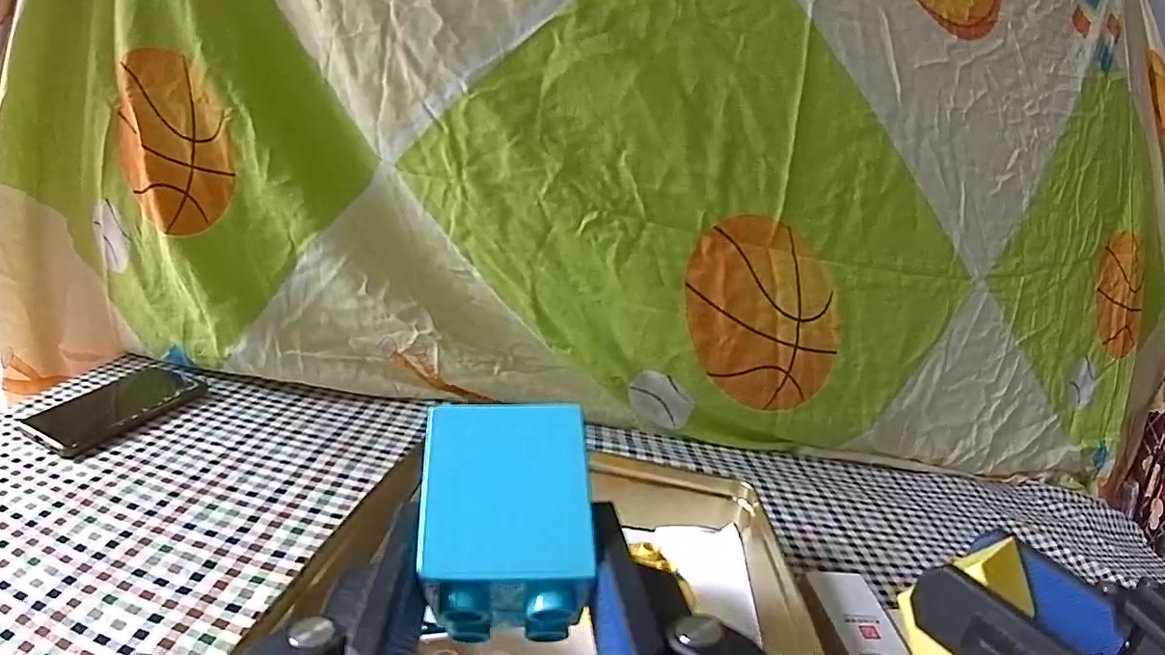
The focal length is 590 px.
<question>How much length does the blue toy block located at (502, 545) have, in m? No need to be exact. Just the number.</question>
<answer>0.04</answer>
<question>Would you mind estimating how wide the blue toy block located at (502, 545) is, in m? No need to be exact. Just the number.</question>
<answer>0.03</answer>
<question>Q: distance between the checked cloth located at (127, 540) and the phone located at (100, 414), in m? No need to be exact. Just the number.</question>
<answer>0.16</answer>
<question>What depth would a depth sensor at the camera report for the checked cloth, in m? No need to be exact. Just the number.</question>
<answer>0.25</answer>
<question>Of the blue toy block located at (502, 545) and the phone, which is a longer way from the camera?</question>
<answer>phone</answer>
